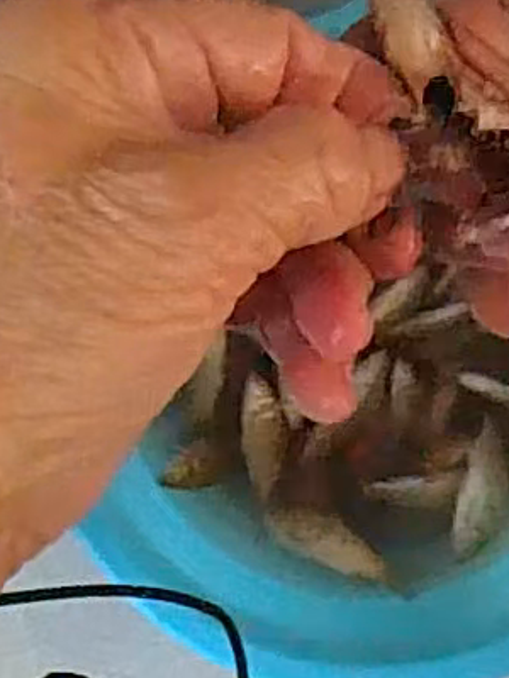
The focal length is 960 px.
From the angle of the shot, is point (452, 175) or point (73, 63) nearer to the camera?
point (73, 63)

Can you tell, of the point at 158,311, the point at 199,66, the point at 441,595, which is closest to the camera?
the point at 158,311

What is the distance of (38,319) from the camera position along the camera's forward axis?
0.147 metres

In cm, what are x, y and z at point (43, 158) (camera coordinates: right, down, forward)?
(-3.3, -2.9, 15.4)

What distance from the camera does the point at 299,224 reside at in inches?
6.38

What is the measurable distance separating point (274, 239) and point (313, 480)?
466mm

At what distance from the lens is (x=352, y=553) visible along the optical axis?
0.609 m

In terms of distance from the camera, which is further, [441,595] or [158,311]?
[441,595]

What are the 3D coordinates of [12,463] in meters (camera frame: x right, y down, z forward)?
(-0.037, 0.019, 0.153)

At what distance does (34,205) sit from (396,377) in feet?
1.585

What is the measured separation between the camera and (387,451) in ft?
2.018

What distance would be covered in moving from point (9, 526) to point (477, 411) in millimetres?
483

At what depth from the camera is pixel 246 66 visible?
0.587 feet

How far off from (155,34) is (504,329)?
101mm

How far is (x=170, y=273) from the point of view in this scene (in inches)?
5.83

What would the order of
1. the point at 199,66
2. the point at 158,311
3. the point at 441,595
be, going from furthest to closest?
the point at 441,595 > the point at 199,66 > the point at 158,311

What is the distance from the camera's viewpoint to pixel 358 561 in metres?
0.609

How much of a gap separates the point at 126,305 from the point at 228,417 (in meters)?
0.477

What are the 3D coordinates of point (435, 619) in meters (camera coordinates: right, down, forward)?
(0.107, 0.165, 0.577)

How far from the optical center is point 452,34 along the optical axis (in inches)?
7.69

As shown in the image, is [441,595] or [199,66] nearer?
[199,66]

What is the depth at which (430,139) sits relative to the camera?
0.623 ft

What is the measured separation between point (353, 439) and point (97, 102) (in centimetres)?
47.7
